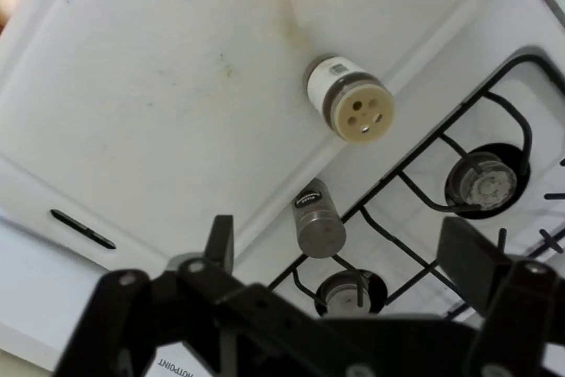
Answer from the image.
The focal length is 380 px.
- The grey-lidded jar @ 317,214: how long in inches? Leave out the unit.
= 2.9
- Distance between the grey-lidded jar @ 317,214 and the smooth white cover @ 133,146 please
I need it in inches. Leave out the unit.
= 7.1
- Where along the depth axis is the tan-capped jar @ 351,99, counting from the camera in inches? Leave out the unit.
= 9.4
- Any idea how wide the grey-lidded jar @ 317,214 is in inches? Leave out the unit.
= 1.6
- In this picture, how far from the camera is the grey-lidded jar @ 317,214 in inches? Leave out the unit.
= 13.9
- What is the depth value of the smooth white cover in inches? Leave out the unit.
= 14.0
